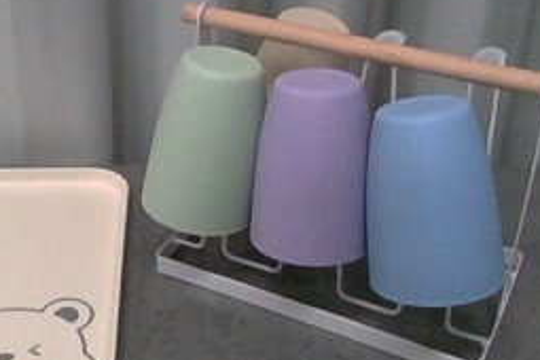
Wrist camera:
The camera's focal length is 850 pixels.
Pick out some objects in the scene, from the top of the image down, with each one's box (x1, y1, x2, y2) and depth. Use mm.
beige cup: [256, 6, 352, 91], 564 mm
green cup: [142, 44, 267, 237], 538 mm
purple cup: [250, 68, 371, 267], 502 mm
blue cup: [366, 95, 506, 307], 467 mm

